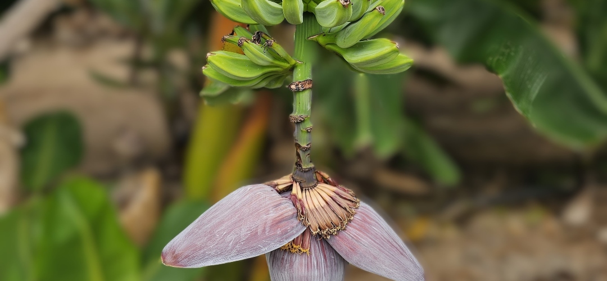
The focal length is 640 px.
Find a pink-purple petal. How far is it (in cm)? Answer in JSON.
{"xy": [236, 229], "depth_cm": 71.2}
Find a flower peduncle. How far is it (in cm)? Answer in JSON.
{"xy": [303, 100], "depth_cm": 71.8}
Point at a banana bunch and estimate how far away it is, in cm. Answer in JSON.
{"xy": [250, 60], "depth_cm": 76.6}
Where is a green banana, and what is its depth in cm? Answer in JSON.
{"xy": [238, 66], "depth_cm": 76.0}
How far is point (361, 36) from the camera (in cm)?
73.9
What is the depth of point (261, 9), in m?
0.721
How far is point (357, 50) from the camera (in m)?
0.762
